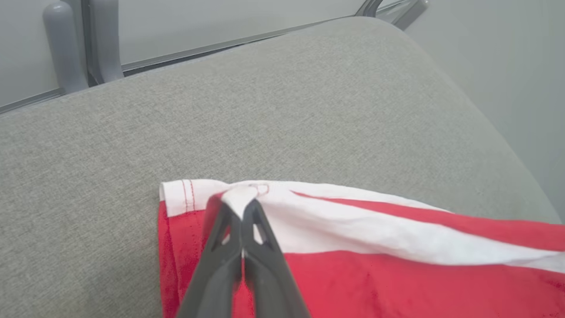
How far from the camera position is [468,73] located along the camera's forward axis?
41.03 inches

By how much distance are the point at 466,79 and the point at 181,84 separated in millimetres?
1085

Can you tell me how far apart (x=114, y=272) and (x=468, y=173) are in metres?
0.43

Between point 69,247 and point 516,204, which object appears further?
point 516,204

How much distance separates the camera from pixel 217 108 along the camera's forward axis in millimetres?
252

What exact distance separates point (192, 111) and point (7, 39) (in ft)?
1.05

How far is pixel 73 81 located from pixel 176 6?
0.23 meters

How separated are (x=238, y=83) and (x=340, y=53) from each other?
0.19m

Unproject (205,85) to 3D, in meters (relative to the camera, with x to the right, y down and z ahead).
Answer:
(-0.070, -0.067, 0.260)

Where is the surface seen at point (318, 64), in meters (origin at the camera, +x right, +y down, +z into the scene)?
(0.043, -0.115, 0.367)

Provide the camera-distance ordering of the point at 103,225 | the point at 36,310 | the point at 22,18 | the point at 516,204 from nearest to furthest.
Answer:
the point at 36,310 < the point at 103,225 < the point at 22,18 < the point at 516,204

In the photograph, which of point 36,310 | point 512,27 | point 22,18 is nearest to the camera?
point 36,310

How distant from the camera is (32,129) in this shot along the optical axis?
6.74 inches

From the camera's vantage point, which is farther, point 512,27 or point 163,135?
point 512,27

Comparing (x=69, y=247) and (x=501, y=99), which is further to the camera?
(x=501, y=99)

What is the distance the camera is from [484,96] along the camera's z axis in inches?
40.80

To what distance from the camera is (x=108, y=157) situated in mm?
183

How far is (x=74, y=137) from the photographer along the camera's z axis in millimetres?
180

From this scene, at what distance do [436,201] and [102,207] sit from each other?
326mm

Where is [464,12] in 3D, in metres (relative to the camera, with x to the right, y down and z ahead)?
(0.575, -0.467, 0.988)

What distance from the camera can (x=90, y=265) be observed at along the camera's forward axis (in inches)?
5.76

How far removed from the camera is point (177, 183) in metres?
0.19

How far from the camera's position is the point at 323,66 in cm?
37.0
